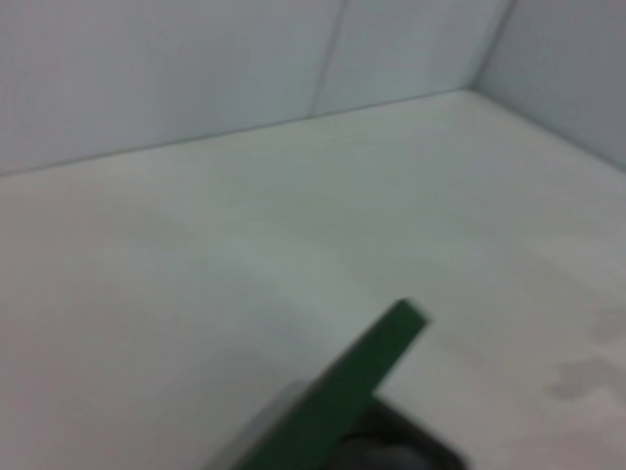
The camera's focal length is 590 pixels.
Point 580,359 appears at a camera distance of 16.5 inches.
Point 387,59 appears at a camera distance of 26.0 inches.
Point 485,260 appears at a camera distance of 19.4 inches.
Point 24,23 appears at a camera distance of 13.0 inches.
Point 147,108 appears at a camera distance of 17.0 inches.
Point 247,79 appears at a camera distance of 19.6 inches.
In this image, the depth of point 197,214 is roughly 16.5 inches.
